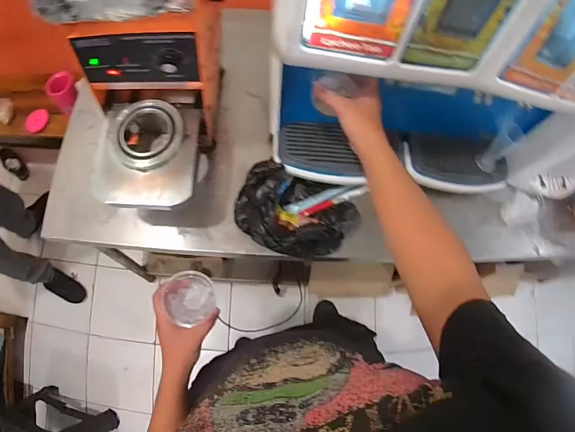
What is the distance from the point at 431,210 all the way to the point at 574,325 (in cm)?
173.1

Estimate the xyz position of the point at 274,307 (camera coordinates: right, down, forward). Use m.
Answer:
(-0.054, 0.376, 1.523)

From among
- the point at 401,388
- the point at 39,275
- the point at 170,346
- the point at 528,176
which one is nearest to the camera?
the point at 401,388

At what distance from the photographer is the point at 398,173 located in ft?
1.573

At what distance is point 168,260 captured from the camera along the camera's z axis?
4.524 feet

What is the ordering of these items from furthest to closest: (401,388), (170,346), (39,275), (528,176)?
1. (39,275)
2. (528,176)
3. (170,346)
4. (401,388)

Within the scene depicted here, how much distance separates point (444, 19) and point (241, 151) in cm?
56.6

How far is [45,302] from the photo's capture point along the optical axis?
141.0 cm

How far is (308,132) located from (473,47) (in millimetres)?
408

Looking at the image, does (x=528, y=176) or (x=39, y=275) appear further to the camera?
(x=39, y=275)

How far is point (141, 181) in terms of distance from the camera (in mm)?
601

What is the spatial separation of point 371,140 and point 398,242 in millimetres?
146

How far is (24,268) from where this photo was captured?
118.0 cm

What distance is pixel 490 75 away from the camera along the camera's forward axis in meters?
0.439

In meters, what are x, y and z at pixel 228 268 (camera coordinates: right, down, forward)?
(-0.225, 0.199, 1.414)

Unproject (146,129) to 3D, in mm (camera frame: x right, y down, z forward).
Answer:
(-290, -175, 721)

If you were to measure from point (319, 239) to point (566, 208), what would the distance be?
2.487 ft

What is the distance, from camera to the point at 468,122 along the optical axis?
0.656 m

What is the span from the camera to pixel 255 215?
703 mm

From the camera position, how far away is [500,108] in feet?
2.008

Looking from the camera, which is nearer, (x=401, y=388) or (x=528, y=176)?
(x=401, y=388)

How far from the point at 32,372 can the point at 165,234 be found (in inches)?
48.29

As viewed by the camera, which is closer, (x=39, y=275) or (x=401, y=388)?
(x=401, y=388)
